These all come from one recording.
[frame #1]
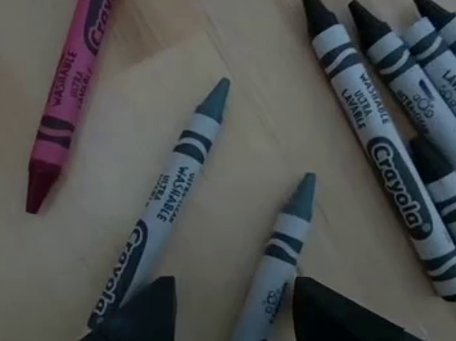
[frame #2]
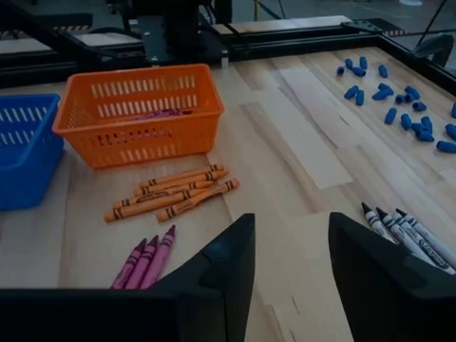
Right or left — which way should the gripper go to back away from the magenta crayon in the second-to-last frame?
right
